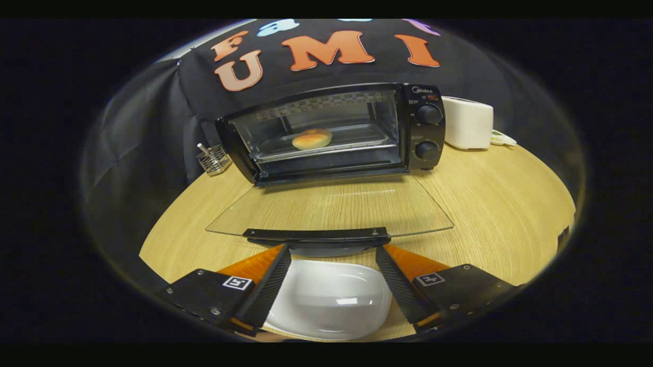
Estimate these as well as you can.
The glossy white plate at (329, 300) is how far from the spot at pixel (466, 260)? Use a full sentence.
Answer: The distance separating the spot at pixel (466, 260) and the glossy white plate at (329, 300) is roughly 16.7 centimetres.
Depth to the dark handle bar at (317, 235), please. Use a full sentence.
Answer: The depth of the dark handle bar at (317, 235) is 18.3 centimetres.
